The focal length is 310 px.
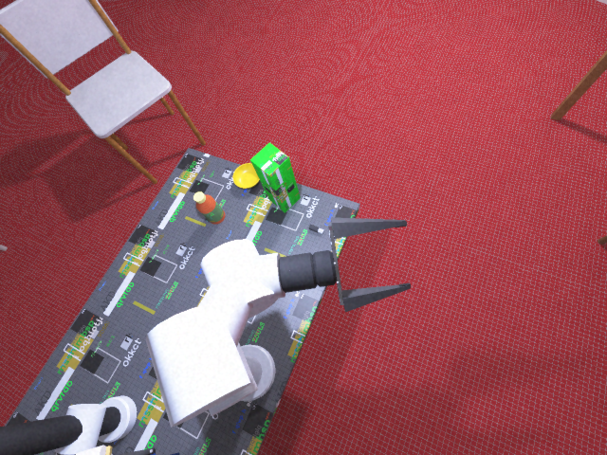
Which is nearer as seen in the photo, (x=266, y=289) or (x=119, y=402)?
(x=266, y=289)

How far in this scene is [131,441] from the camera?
0.747 m

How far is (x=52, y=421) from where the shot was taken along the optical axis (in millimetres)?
594

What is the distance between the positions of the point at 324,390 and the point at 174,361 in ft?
3.854

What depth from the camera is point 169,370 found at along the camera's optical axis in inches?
13.28

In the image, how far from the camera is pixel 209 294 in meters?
0.438

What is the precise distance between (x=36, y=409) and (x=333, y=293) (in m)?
1.103

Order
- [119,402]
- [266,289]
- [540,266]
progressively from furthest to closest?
[540,266]
[119,402]
[266,289]

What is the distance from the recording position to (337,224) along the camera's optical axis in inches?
18.16

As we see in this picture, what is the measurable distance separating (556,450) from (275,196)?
1.432 metres

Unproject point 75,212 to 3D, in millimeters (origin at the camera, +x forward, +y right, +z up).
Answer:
(1873, -1389, 90)

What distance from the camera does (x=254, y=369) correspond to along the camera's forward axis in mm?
685

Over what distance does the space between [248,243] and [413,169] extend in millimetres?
1427

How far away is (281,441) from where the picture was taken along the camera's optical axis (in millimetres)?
1289

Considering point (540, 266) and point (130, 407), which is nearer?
point (130, 407)

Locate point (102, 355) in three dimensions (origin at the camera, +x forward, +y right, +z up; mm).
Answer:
(835, -545, -349)

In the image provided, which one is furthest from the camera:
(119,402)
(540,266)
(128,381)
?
(540,266)

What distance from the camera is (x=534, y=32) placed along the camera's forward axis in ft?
6.488

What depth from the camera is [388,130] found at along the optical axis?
5.989ft

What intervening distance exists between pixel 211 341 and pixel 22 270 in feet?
6.765

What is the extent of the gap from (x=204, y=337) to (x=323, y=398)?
1.171m

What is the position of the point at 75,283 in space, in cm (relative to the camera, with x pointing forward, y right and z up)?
(168.8, -125.2, -31.0)
